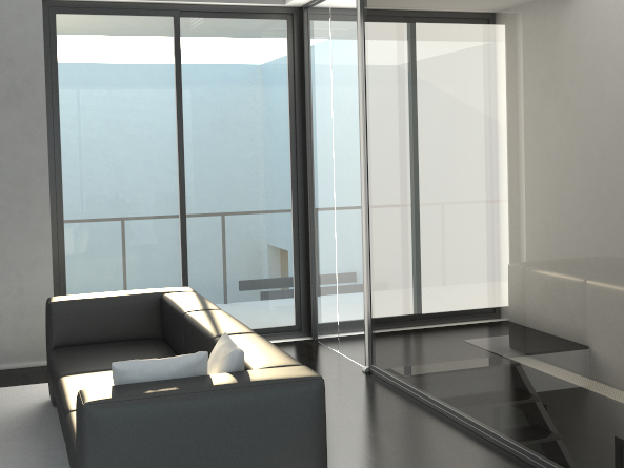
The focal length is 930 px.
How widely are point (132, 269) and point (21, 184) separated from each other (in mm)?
1049

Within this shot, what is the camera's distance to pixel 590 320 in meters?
3.96

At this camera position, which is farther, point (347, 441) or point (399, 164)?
point (399, 164)

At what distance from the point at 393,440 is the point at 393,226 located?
1.50 metres

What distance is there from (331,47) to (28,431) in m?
3.40

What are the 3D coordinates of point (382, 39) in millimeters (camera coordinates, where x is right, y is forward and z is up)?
(452, 5923, 1248)

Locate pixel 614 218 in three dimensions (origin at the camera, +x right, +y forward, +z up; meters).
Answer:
(1.23, 3.76, 0.06)

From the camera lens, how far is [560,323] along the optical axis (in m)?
4.18

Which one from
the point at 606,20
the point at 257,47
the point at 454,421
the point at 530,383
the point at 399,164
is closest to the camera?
the point at 606,20

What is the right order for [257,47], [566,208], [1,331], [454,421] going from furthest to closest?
[257,47] → [1,331] → [454,421] → [566,208]

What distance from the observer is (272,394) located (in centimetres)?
354

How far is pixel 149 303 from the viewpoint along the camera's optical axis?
5.89 metres

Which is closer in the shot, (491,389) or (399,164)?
(491,389)

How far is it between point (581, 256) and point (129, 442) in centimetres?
201

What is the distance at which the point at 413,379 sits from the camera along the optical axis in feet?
18.9

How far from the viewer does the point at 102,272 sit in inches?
283

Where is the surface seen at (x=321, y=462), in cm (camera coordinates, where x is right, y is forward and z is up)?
(4, 362, -87)

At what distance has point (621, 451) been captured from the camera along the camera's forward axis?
3.81 m

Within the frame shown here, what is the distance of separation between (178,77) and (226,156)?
0.73 m

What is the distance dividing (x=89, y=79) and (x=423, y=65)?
2.87 meters

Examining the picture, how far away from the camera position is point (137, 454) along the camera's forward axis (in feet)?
11.1

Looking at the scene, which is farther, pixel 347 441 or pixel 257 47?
pixel 257 47

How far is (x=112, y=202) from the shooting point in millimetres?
7167
